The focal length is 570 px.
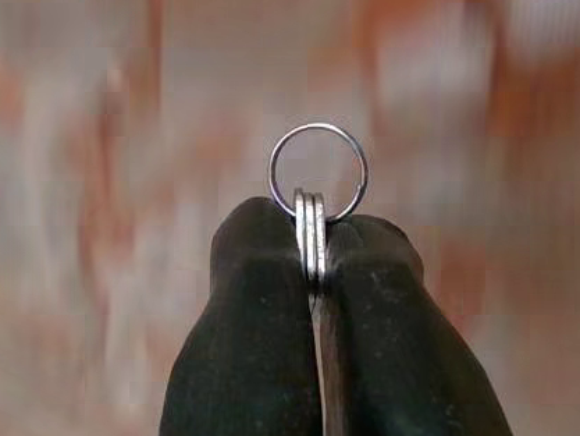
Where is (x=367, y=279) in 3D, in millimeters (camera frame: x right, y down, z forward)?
(9, 7, 69)

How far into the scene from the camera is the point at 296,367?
62mm

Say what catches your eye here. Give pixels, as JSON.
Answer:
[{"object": "silver key ring", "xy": [316, 169]}]

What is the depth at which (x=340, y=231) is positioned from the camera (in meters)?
0.087

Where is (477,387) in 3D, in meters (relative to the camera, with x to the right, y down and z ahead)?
(0.024, 0.022, 0.074)

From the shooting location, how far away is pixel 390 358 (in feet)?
0.203

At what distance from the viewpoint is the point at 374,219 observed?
10.0 cm

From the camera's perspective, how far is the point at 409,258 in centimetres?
7.9

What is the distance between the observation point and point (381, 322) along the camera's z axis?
2.52 inches

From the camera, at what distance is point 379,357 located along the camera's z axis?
0.200 ft

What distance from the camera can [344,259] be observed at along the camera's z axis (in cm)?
7.2
